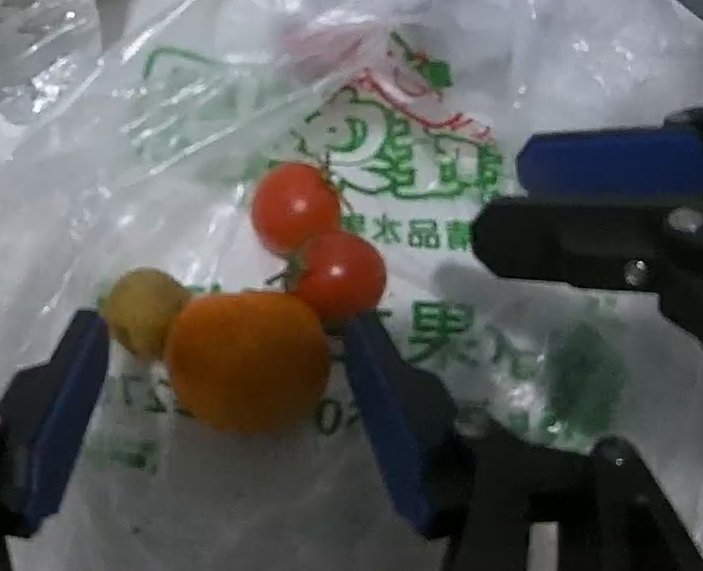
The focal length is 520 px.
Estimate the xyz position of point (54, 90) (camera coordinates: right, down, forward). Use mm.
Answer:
(-126, -82, 183)

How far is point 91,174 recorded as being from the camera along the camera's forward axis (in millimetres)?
139

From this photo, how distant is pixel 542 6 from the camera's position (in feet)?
0.588

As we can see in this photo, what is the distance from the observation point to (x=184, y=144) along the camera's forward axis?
15.8cm

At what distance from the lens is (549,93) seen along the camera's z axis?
0.197m

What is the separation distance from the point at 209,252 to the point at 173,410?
5.2 cm

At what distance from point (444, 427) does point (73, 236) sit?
11.8 cm

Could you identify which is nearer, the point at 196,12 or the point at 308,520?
the point at 308,520

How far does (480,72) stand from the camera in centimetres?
17.5

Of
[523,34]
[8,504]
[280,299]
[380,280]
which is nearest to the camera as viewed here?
[8,504]

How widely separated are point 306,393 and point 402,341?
0.043 m

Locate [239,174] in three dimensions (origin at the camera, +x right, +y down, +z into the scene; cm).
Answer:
(-3.7, -3.7, 16.7)

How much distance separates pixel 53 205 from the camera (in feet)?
0.426

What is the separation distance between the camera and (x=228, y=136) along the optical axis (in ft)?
0.533

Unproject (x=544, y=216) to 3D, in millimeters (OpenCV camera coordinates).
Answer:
(40, -12, 100)

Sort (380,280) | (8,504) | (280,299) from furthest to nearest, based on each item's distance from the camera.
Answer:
(380,280)
(280,299)
(8,504)

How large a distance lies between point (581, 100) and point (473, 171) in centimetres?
6.9

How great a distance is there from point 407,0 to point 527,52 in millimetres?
59

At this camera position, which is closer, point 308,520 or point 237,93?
point 308,520

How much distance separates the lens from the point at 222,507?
124mm

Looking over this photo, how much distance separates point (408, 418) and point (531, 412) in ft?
0.241

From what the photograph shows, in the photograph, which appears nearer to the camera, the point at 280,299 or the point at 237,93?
the point at 280,299

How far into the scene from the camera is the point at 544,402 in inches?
5.68
